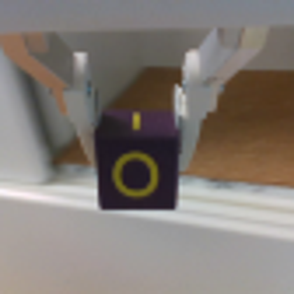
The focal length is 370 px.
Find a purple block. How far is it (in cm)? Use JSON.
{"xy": [138, 169], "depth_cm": 17.2}
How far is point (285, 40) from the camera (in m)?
0.499
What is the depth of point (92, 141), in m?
0.170
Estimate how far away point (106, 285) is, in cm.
33.2
